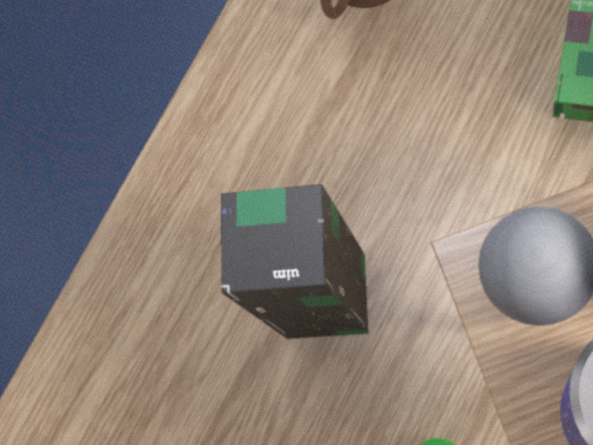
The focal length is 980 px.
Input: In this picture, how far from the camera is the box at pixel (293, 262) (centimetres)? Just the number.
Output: 65.6
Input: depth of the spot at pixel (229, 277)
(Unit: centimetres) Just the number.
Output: 66.3
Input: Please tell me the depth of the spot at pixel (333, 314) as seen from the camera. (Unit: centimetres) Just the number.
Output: 74.6
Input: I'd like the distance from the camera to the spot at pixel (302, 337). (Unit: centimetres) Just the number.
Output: 84.9
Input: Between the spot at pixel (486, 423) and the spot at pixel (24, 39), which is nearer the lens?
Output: spot at pixel (486, 423)
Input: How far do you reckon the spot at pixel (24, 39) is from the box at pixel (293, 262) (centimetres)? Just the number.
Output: 151.9
